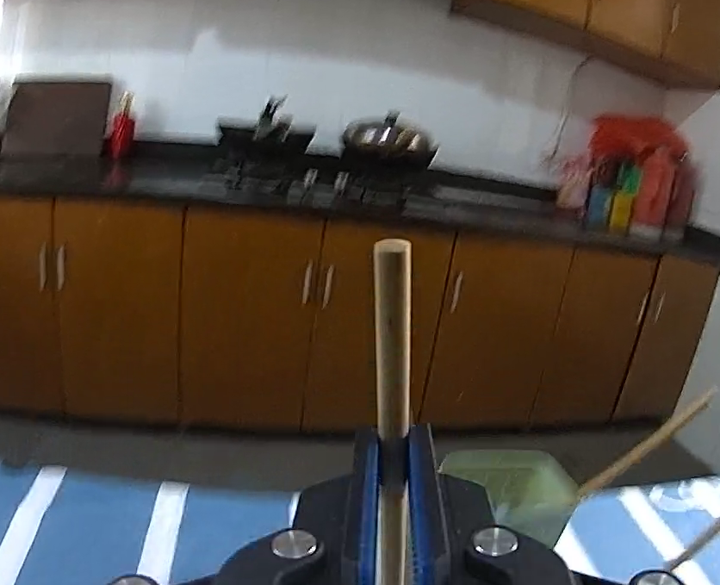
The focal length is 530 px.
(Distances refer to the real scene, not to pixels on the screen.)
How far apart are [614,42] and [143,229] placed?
1677 mm

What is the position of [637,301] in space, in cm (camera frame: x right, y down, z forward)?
(96.9, 2.4, 167.2)

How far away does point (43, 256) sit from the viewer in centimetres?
126.6

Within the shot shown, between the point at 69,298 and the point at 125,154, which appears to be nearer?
the point at 69,298

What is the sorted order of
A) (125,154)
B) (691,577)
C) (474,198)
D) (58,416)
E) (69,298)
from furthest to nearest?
1. (474,198)
2. (125,154)
3. (58,416)
4. (69,298)
5. (691,577)

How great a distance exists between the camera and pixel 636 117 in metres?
1.96

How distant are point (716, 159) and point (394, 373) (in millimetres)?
2259

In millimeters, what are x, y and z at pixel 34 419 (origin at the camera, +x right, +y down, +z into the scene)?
(-1047, 391, 1428)

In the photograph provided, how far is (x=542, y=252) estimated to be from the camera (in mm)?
1546

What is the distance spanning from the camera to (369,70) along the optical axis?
1814 mm

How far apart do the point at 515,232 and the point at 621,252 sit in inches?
16.45

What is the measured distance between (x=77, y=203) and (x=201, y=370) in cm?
58.6

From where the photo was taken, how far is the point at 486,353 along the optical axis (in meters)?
1.62

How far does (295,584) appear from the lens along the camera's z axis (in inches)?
2.69

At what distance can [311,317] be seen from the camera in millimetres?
1478

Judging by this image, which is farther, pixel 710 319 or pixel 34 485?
pixel 710 319

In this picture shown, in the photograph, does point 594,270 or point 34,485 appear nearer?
point 34,485

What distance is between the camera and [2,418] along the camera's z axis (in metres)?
1.38

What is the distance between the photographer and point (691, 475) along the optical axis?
1.61 metres

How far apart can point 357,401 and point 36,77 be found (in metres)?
1.61

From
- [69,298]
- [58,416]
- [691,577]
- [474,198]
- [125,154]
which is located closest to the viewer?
[691,577]

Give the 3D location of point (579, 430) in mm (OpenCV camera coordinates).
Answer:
(843, 530, 1870)

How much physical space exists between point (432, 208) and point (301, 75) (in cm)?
70.9
